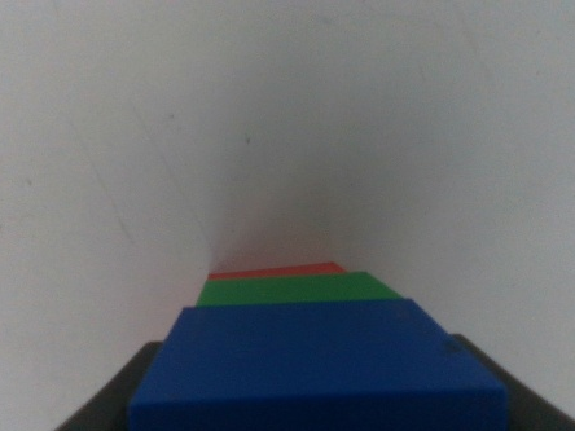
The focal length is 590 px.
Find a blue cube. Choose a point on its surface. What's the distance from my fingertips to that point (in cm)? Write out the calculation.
Where the fingertips would meet: at (306, 386), depth ~ 11.9 cm
Blue cube: at (326, 383), depth ~ 10.6 cm
Forward = object depth - fingertip depth = 10.6 - 11.9 = -1.3 cm
Right of the fingertips ~ 0.3 cm
Down from the fingertips ~ -0.4 cm
Distance = sqrt(forward**2 + right**2 + down**2) = sqrt((-1.3)**2 + 0.3**2 + (-0.4)**2) = 1.4 cm
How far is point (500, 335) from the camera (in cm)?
23.8
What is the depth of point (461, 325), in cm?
23.6
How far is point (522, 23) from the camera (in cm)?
23.5
